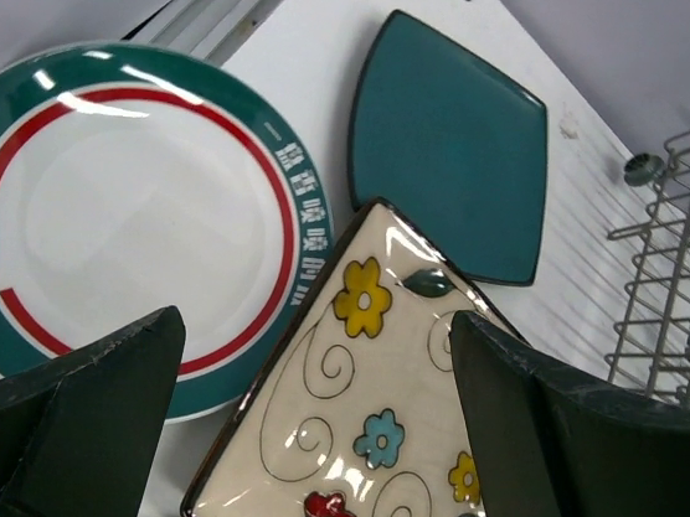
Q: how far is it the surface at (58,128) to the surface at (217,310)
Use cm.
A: 12.4
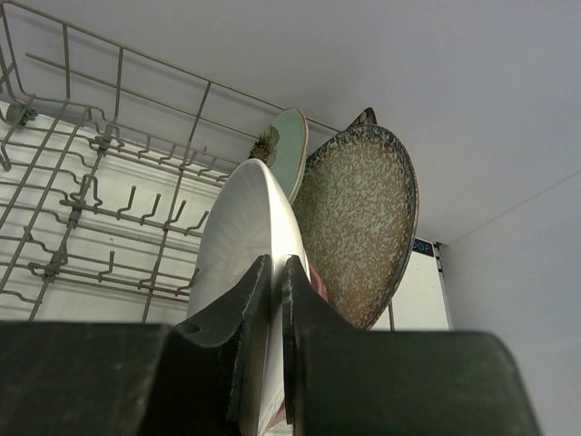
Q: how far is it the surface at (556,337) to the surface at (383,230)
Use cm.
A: 42.2
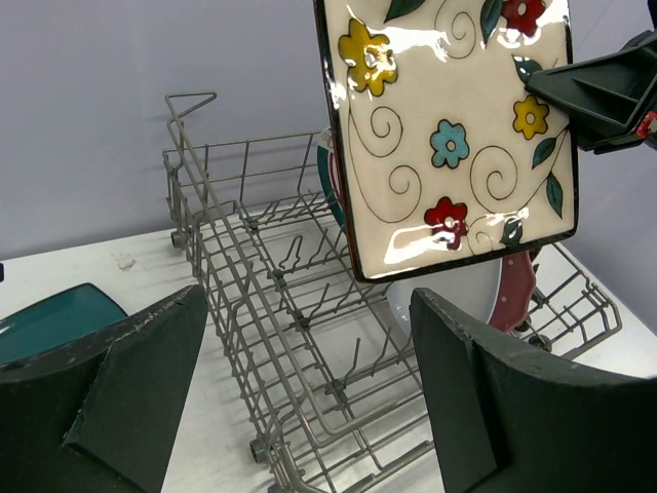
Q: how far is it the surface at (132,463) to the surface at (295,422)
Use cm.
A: 43.8
